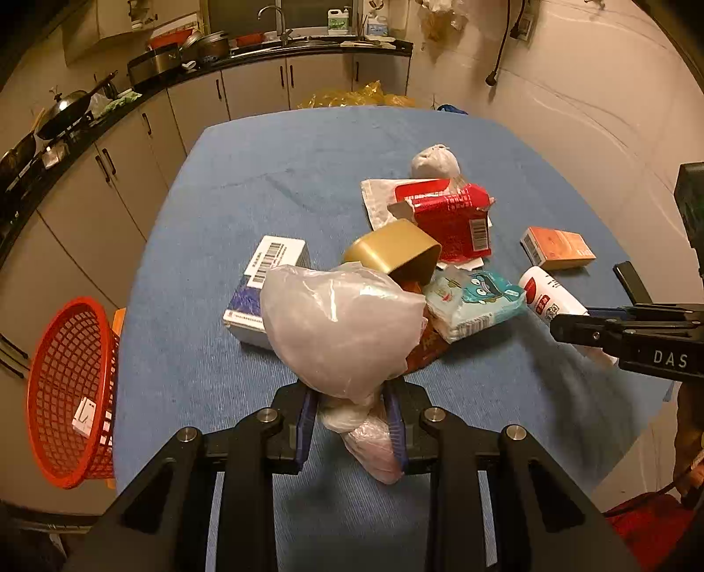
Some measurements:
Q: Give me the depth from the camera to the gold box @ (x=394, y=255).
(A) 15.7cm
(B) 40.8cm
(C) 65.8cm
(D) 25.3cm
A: A
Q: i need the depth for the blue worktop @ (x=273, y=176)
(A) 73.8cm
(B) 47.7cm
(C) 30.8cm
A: C
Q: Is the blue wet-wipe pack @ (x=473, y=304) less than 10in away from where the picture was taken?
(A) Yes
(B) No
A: A
